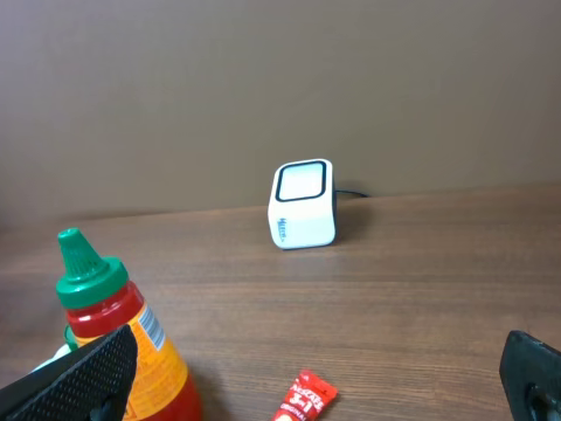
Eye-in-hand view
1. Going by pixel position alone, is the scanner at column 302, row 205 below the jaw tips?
No.
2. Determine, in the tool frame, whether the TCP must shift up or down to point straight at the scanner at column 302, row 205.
Go down.
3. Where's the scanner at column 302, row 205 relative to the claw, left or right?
Hmm, left.
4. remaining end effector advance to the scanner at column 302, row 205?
I'd say 392 millimeters.
